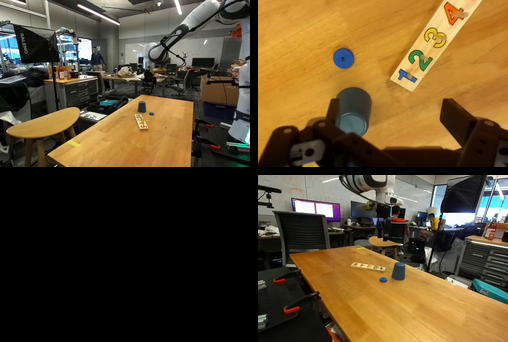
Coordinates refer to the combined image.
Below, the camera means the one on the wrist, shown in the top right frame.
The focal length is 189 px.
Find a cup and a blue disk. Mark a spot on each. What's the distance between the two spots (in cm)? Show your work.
Cup: at (356, 107), depth ~ 33.4 cm
Blue disk: at (339, 58), depth ~ 35.3 cm
Offset across the image ~ 9.4 cm
Depth offset = 35.3 - 33.4 = 1.9 cm
Distance = sqrt(offset across the image**2 + depth offset**2) = sqrt(9.4**2 + 1.9**2) = 9.6 cm
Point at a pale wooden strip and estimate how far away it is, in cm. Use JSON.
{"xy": [432, 51], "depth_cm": 34.7}
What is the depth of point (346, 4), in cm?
32.1
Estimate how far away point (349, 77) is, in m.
0.370
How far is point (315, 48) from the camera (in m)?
0.350
